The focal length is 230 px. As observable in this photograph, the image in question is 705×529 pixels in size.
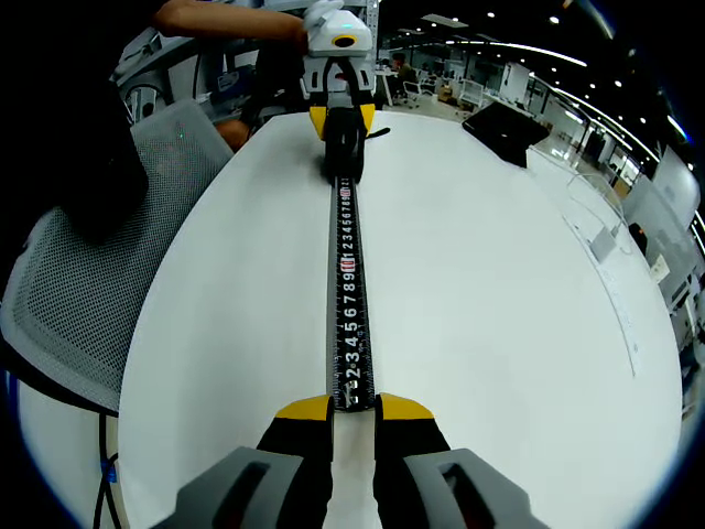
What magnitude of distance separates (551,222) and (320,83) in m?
0.39

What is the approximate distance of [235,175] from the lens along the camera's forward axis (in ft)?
0.92

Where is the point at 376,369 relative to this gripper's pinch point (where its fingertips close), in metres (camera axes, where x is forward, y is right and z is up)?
(0.017, 0.010, 0.005)

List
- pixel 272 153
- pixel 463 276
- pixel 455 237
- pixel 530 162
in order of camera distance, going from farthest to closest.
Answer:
pixel 530 162
pixel 272 153
pixel 455 237
pixel 463 276

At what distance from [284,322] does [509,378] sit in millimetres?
173

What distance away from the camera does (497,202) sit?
0.27 metres

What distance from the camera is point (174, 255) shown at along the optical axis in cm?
19.1

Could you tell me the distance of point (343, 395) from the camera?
0.12 meters

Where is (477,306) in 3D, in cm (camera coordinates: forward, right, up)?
(17.1, 10.0, -2.1)

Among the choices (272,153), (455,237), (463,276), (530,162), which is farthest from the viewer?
(530,162)

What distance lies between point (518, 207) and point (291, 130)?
0.44m

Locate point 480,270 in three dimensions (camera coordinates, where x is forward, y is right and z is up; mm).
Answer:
(194, 117, 10)

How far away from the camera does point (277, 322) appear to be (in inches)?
6.22

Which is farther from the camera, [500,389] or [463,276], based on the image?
[463,276]

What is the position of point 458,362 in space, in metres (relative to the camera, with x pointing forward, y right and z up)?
(0.145, 0.073, -0.056)

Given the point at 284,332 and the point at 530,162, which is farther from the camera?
the point at 530,162

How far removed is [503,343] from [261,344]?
0.597ft

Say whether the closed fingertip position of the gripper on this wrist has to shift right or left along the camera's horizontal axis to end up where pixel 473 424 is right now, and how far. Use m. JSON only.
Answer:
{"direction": "right", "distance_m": 0.075}

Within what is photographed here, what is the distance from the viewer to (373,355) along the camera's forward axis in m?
0.15

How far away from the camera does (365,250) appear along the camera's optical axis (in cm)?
19.9

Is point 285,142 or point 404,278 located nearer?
point 404,278

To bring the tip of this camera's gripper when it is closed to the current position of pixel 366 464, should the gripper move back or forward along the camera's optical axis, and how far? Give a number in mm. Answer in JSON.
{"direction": "back", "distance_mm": 19}

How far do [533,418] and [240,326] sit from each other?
0.23 metres

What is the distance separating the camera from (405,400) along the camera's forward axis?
9.3cm

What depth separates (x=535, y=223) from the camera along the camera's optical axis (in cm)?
25.1

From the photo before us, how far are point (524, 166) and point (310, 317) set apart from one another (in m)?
0.55

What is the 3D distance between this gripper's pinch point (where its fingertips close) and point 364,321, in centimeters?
4.3
